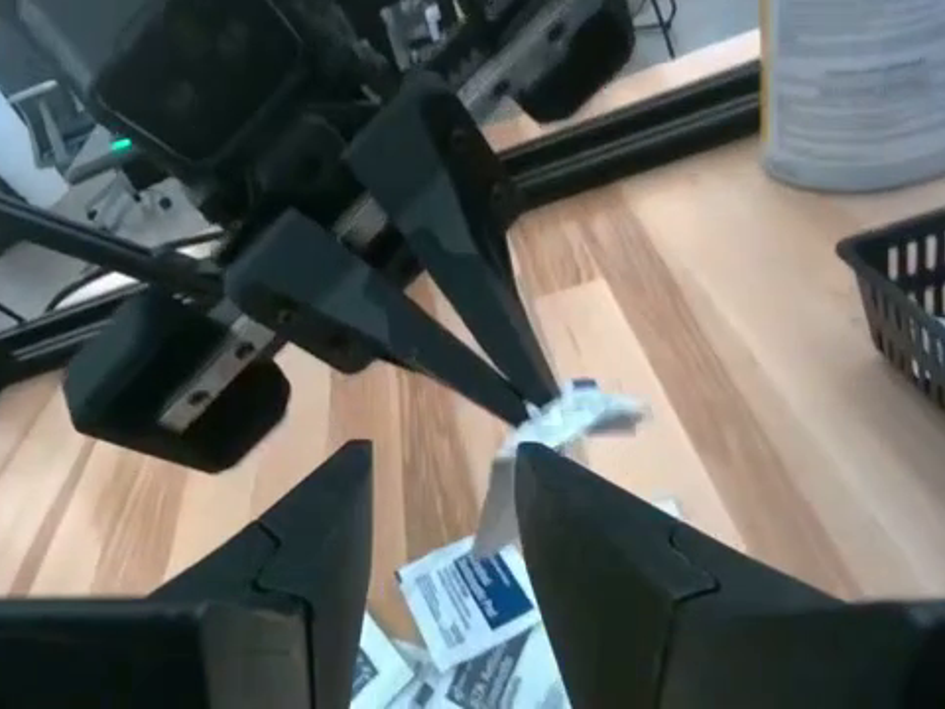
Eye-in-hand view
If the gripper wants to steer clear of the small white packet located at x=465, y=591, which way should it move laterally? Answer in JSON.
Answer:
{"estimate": "left"}
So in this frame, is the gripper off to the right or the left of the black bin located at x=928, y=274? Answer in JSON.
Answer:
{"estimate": "left"}
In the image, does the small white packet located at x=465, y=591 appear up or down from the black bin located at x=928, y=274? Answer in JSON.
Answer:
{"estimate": "down"}
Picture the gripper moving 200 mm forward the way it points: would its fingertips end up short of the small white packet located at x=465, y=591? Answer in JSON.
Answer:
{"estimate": false}
